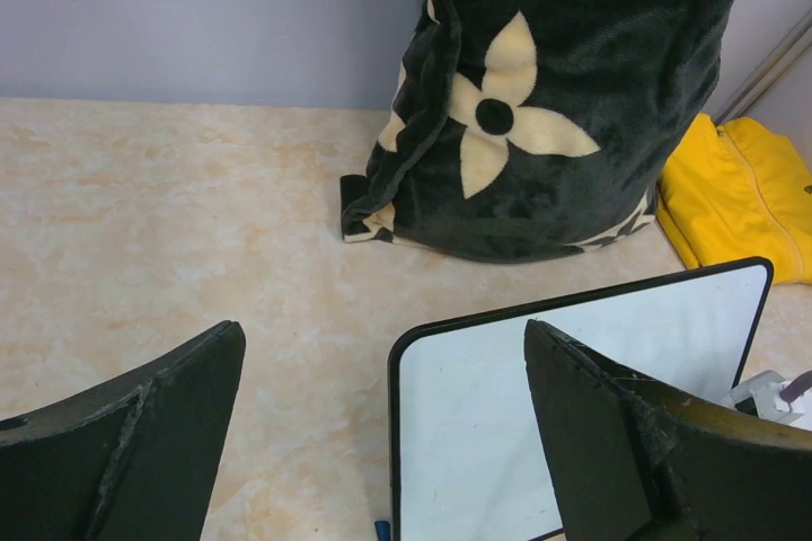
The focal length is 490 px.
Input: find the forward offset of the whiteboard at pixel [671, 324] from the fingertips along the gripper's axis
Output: The forward offset of the whiteboard from the gripper's fingertips along the gripper's axis is 0.103 m.
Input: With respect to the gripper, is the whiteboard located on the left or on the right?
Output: To line up with the whiteboard, the gripper must shift right.
